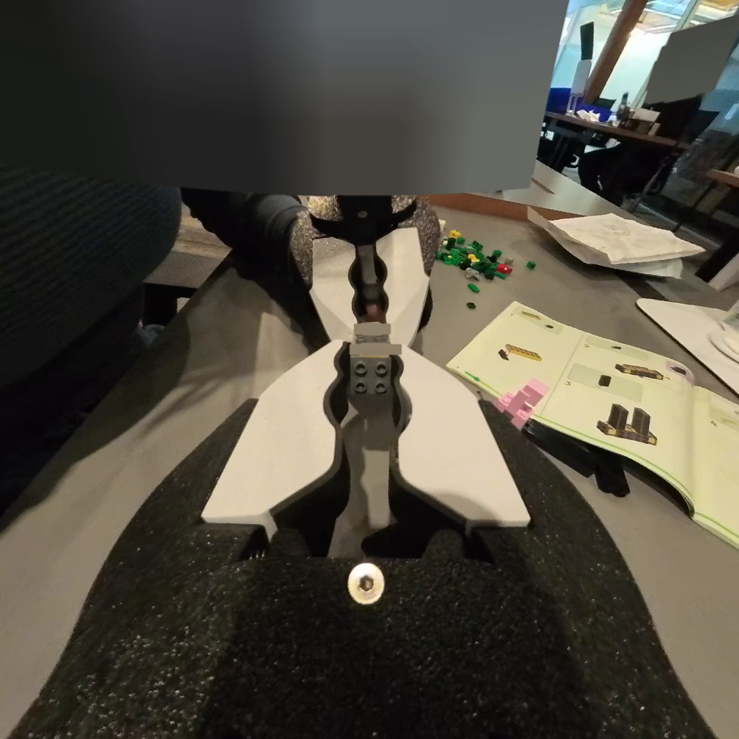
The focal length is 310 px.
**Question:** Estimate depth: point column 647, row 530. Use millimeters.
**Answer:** 194

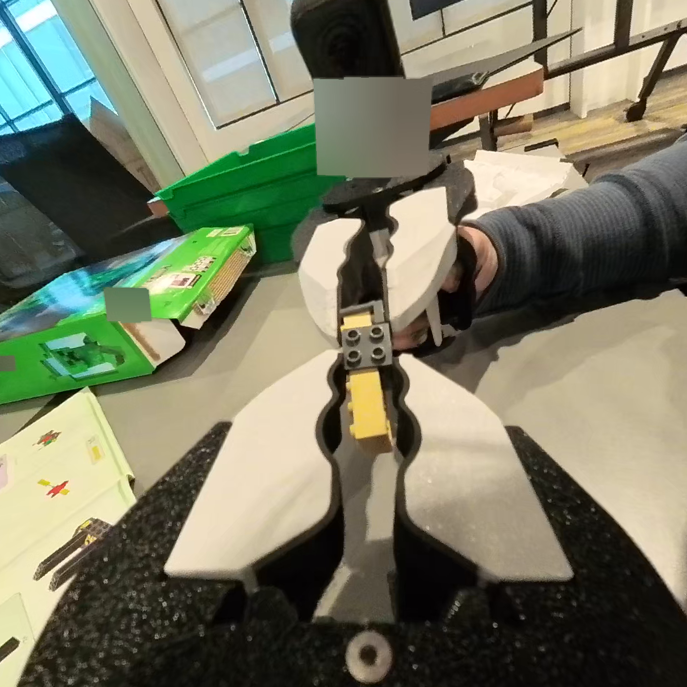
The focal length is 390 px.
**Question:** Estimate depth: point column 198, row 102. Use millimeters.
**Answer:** 3992

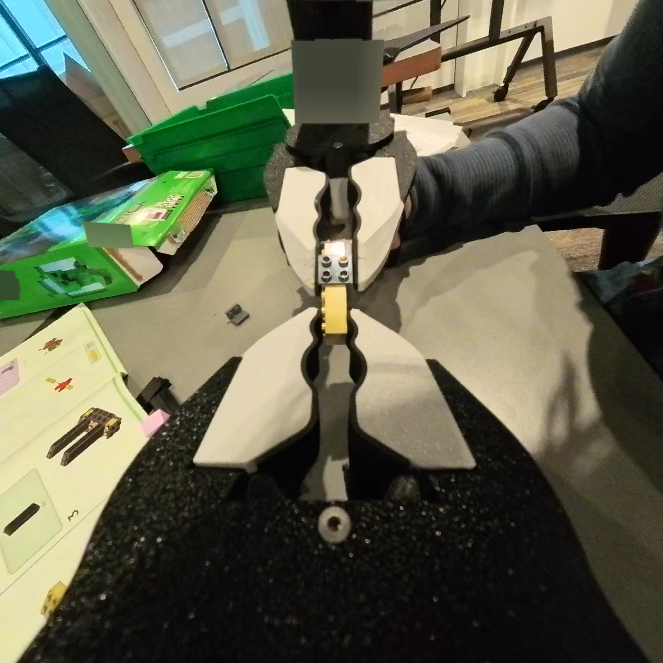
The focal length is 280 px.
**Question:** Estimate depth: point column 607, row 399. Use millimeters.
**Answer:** 152

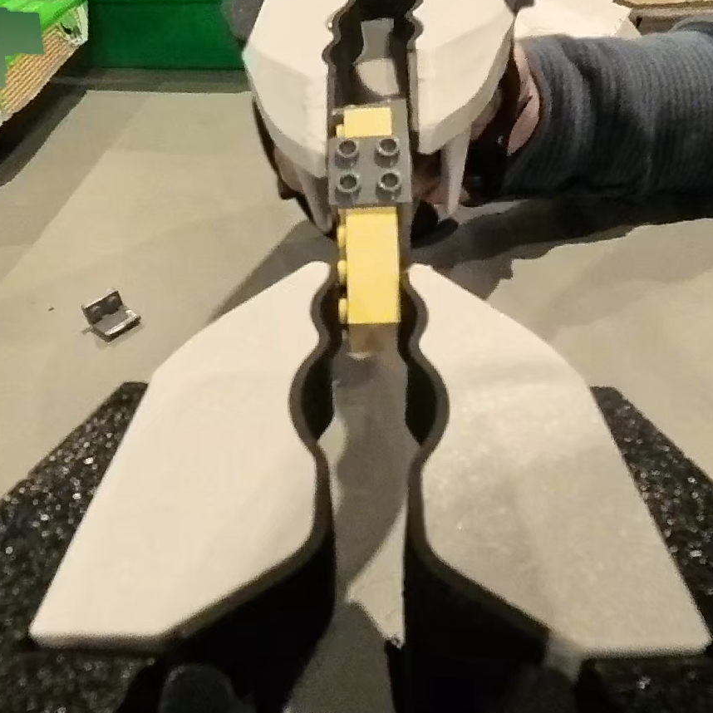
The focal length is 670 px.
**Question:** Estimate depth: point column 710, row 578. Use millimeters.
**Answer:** 71

